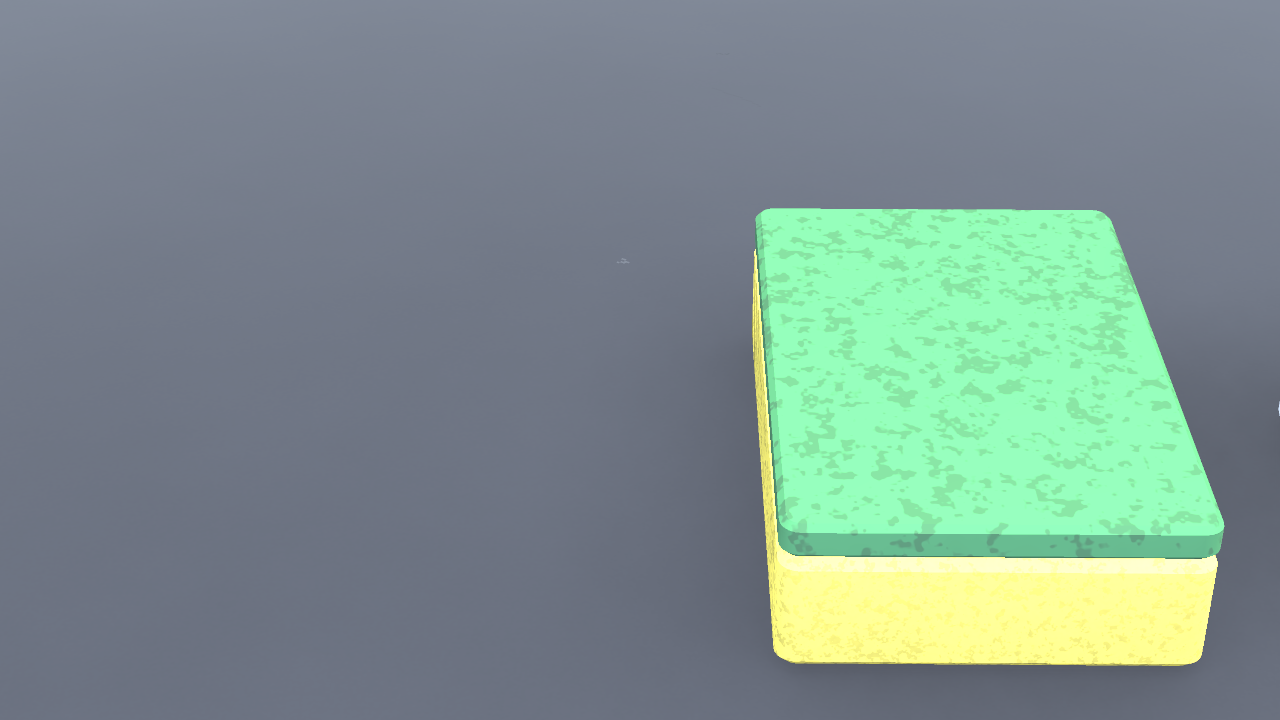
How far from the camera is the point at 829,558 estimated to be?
0.319 meters

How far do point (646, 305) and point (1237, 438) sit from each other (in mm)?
114

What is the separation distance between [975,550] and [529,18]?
266mm

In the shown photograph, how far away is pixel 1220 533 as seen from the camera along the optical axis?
1.035 feet

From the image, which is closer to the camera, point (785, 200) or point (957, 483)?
point (957, 483)

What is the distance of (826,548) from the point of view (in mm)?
316

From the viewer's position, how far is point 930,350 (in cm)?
35.6

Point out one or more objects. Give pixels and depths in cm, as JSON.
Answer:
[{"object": "sponge", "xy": [972, 445], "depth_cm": 33.2}]

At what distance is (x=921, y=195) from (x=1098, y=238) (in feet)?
0.254

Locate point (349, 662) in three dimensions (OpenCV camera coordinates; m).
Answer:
(-0.044, 0.046, 0.330)

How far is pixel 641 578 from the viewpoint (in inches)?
13.71

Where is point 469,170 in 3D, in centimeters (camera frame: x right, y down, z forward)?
(-3.7, -4.1, 47.2)

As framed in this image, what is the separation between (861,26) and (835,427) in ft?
0.738

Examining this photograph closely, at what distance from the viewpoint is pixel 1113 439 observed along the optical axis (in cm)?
33.4

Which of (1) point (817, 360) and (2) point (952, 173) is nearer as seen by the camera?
(1) point (817, 360)

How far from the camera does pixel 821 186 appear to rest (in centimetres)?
46.5

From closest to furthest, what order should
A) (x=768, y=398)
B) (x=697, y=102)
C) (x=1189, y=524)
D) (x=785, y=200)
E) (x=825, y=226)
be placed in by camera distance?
1. (x=1189, y=524)
2. (x=768, y=398)
3. (x=825, y=226)
4. (x=785, y=200)
5. (x=697, y=102)

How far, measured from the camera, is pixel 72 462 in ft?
1.234
